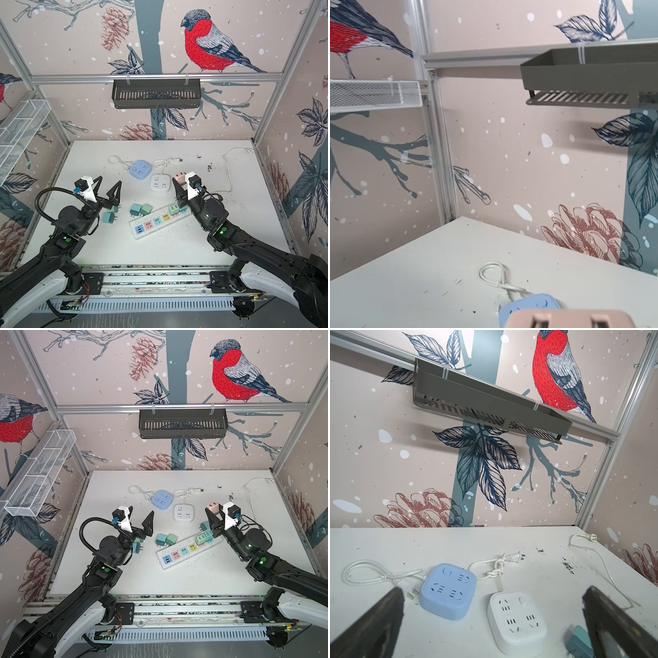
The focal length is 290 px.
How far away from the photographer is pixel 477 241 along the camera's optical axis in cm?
75.4

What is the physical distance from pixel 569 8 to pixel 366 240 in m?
0.696

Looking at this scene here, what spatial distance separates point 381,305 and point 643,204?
1.761 ft

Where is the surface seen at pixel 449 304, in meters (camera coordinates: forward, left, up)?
(0.544, 0.076, -0.243)

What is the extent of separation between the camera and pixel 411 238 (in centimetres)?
89.4

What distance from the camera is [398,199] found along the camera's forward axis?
857mm

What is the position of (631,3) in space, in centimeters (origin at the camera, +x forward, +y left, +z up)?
(49.8, -25.1, 27.4)

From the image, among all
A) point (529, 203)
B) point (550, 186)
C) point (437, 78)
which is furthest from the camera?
point (437, 78)

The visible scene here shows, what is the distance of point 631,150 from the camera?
21.44 inches

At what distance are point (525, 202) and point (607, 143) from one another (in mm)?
277

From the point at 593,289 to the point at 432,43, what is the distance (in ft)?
2.328

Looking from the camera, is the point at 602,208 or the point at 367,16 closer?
the point at 602,208

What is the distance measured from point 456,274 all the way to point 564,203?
0.284 meters

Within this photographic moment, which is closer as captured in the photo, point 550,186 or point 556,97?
point 556,97

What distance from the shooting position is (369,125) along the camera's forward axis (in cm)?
79.3

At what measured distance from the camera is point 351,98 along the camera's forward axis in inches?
28.59

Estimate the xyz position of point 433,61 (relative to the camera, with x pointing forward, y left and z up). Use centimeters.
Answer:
(82.3, 13.9, 24.1)

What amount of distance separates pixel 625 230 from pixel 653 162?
15.8cm

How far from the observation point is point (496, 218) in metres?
0.845

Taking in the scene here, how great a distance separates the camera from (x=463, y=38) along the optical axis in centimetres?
78.0

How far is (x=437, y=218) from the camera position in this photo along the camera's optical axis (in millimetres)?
947

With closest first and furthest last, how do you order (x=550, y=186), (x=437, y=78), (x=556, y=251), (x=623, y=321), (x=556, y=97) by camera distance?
1. (x=623, y=321)
2. (x=556, y=97)
3. (x=556, y=251)
4. (x=550, y=186)
5. (x=437, y=78)

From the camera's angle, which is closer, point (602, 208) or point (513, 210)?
point (602, 208)
